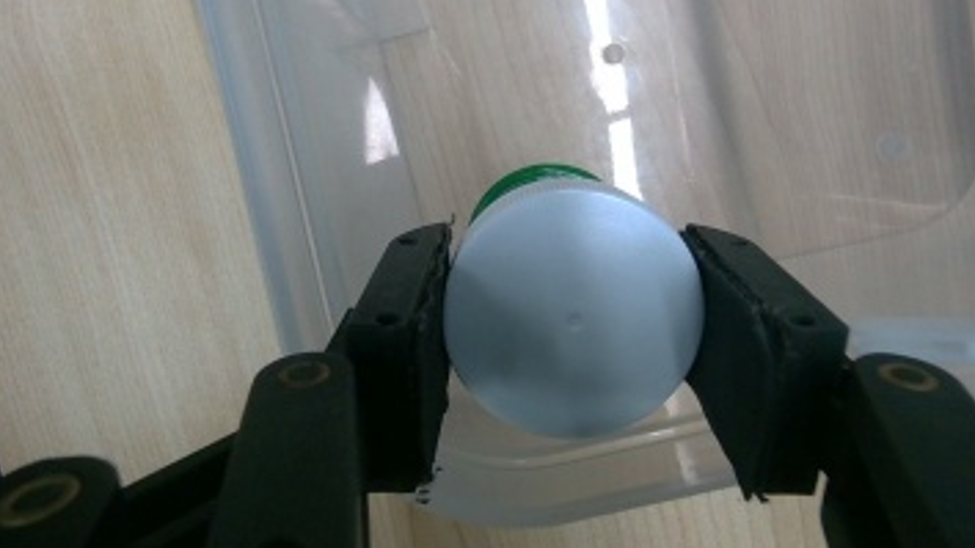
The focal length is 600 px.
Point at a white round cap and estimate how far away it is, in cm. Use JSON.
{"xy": [574, 282], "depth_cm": 8.7}
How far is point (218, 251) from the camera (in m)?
0.186
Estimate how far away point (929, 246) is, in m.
0.189
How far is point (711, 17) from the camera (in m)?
0.181
